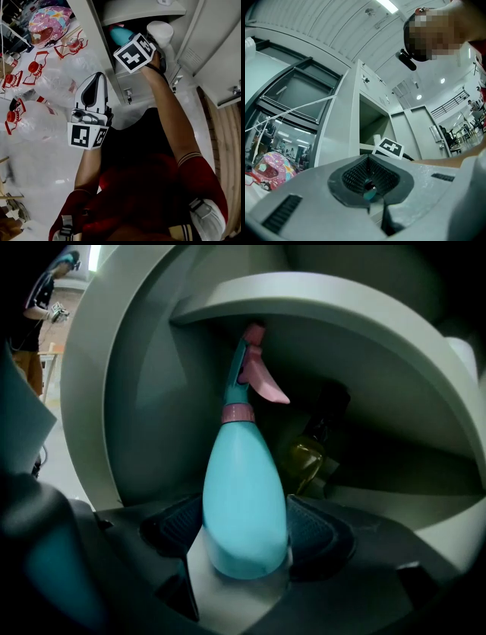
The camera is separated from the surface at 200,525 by 7.7 centimeters.
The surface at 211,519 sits 6.9 centimeters from the camera.
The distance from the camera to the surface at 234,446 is 7.8 centimeters.
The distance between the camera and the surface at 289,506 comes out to 7.5 centimeters.
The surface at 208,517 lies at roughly 7.1 centimeters from the camera.
